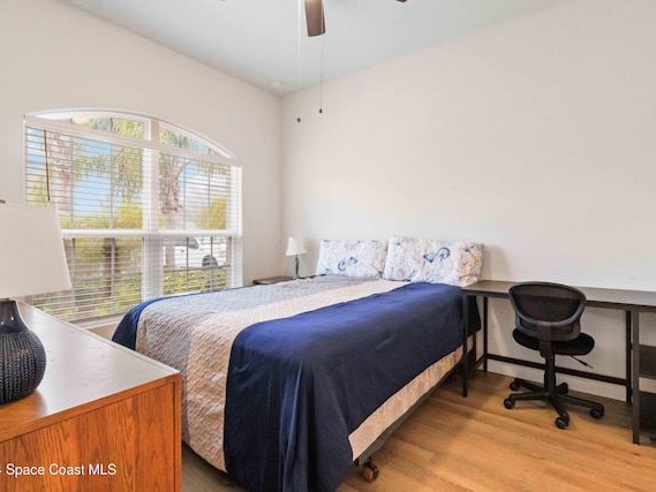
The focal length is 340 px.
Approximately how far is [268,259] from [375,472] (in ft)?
9.63

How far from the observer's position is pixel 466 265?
9.21 ft

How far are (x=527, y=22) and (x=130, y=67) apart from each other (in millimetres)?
3304

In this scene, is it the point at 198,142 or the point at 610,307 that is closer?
the point at 610,307

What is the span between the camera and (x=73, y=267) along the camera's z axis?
2.68 metres

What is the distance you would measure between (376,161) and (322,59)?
1150mm

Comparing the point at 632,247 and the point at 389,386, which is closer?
the point at 389,386

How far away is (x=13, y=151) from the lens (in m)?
2.37

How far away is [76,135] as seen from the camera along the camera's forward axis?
265 centimetres

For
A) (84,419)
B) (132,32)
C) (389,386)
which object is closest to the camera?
(84,419)

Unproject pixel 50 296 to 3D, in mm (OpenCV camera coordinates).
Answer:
(-2097, 383, 2601)

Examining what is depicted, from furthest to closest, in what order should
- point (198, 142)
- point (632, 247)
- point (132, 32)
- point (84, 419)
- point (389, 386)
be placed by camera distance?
point (198, 142) > point (132, 32) > point (632, 247) > point (389, 386) > point (84, 419)

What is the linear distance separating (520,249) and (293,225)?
2.56 metres

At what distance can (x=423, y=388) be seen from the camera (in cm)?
213

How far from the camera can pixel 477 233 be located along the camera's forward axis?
3.03m

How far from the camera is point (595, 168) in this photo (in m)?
2.52

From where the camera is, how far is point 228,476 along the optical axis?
1.68m

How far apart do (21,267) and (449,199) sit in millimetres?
3026

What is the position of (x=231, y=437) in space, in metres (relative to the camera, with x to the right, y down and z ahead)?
(-0.44, 0.87, 1.56)

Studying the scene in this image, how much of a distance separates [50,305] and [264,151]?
2.63 m

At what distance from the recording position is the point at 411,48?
328 centimetres

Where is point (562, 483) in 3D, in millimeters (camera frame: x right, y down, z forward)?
(1130, 1145, 1655)

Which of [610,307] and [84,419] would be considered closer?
[84,419]
